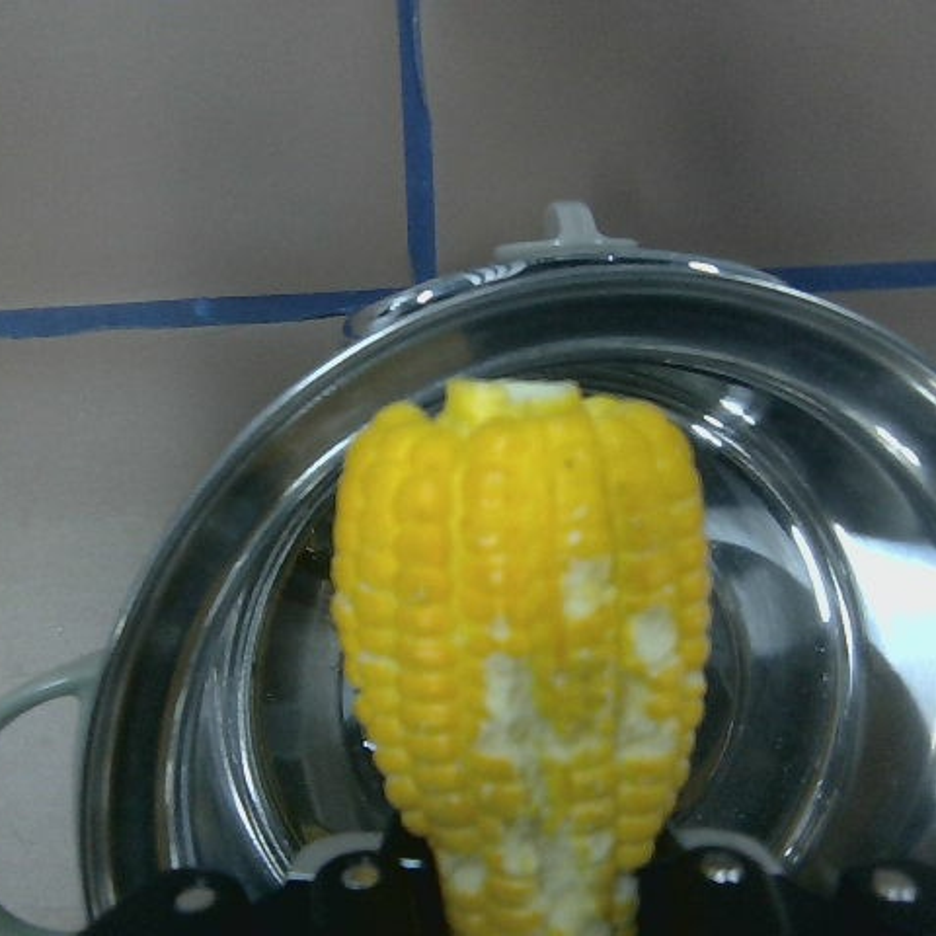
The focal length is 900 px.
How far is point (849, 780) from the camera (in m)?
0.241
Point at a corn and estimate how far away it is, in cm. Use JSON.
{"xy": [519, 609], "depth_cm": 11.9}
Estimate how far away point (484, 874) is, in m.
0.124
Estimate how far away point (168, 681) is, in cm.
19.2
